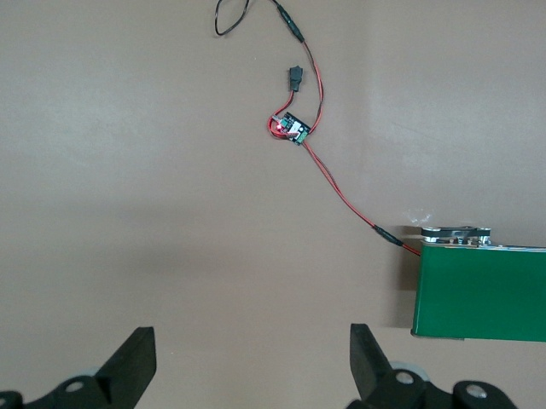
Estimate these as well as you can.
Which way, and how far, should the hand shift sideways to be centered on the small circuit board at pixel <293, 127>? Right: 0.038 m.
camera image wise should i go up or down to be aiming at the small circuit board at pixel <293, 127> Up.
Approach-axis distance from fingertips to the small circuit board at pixel <293, 127>, please. 0.395 m.
